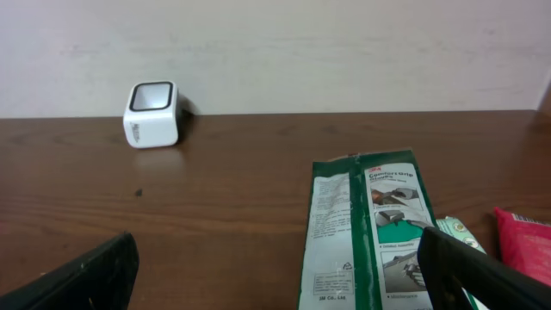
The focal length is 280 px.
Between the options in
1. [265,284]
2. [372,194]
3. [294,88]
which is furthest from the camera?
[294,88]

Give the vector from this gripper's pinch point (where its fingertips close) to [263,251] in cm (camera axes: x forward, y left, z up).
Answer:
(20.5, 1.0, -7.1)

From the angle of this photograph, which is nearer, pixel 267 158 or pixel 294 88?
pixel 267 158

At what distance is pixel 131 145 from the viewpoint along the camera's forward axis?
0.49m

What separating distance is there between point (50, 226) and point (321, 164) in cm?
36.6

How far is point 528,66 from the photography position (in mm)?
560

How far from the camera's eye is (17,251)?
1.011 ft

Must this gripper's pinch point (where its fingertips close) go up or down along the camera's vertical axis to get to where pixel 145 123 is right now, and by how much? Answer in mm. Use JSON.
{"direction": "up", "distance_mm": 87}

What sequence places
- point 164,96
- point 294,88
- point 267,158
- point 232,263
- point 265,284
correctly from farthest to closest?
point 294,88
point 164,96
point 267,158
point 232,263
point 265,284

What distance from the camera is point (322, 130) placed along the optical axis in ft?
1.79

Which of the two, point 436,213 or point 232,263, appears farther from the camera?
point 436,213

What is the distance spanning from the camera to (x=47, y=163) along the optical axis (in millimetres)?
469

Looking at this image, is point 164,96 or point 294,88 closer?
point 164,96

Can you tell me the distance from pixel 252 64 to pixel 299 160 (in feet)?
0.79

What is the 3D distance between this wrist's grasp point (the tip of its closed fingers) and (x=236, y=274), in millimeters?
204

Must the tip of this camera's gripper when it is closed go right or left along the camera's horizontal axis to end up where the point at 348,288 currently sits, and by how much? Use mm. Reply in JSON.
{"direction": "right", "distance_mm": 64}

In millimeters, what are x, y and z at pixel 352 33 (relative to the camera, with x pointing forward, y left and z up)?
(534, -153, 231)

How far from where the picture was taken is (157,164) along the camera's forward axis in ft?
1.50

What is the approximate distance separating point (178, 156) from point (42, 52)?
386 mm

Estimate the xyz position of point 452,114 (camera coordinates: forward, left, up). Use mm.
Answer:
(594, -385, 85)

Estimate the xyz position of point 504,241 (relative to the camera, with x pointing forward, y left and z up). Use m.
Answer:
(0.274, -0.230, -0.087)

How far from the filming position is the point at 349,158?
16.09 inches

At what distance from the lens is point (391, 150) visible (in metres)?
0.47

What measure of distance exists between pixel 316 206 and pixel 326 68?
33.3 centimetres

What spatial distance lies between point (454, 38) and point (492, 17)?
6.9 centimetres

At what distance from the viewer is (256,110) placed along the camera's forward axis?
0.62 meters

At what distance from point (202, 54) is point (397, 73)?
399 millimetres
